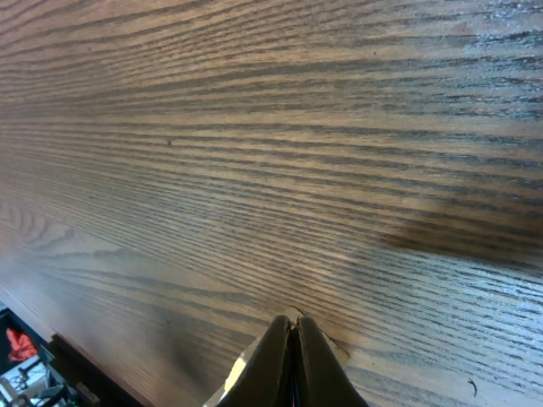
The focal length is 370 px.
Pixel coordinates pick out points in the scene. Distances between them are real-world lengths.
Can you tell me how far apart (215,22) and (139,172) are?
0.295 feet

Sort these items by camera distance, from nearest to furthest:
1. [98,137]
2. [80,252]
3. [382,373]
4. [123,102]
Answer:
[382,373]
[123,102]
[98,137]
[80,252]

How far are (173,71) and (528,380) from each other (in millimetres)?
143

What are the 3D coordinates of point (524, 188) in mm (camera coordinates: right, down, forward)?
(53, -3, 74)

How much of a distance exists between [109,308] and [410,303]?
26.4cm

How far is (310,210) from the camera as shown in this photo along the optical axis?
0.117 meters

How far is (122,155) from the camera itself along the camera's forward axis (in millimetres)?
180

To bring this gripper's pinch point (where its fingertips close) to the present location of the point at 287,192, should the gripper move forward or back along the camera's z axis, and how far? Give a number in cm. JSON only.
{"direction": "forward", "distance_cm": 2.5}

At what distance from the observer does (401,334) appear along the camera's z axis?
0.113 m

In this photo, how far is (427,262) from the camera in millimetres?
97

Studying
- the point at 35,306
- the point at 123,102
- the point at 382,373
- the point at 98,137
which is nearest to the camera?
the point at 382,373

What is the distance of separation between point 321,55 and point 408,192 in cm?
4.1

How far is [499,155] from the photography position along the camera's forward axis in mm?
75

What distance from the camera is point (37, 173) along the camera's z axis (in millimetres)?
273

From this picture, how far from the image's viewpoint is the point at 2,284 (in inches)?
24.37

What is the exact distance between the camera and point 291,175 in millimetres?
115

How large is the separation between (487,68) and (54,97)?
0.209 metres

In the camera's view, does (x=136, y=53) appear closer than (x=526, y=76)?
No

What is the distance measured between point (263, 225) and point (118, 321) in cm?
22.2

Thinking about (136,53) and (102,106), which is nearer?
(136,53)

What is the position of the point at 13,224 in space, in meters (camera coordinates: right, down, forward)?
(-0.267, 0.021, 0.392)

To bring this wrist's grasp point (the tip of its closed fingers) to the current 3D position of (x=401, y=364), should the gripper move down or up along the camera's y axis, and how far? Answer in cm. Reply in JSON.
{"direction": "down", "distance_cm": 1.9}

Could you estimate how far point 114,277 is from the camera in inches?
10.25

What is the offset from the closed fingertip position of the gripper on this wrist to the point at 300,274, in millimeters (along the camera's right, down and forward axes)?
(5, -9, 37)

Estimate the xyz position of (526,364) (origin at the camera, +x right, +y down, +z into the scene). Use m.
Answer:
(0.065, 0.041, 0.090)

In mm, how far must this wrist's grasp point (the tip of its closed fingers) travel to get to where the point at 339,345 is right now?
48
